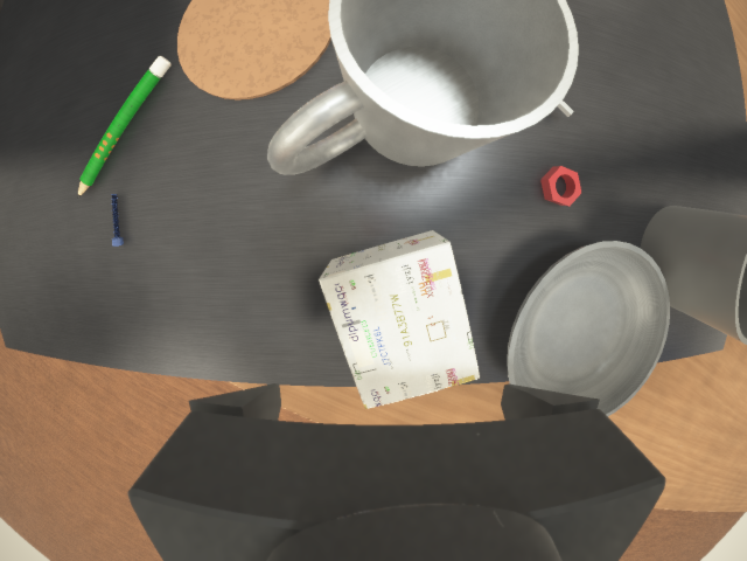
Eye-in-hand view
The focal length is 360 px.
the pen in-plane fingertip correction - 157 millimeters left, then 139 millimeters up.
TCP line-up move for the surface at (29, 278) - 286 millimeters left, then 42 millimeters up.
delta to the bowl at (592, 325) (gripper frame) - 128 millimeters right, then 13 millimeters up, then 47 millimeters forward.
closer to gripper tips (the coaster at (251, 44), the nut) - The nut.
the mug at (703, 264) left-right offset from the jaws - 163 millimeters right.
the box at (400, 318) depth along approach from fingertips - 5 millimeters.
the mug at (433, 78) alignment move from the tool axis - 22 millimeters right, then 148 millimeters up.
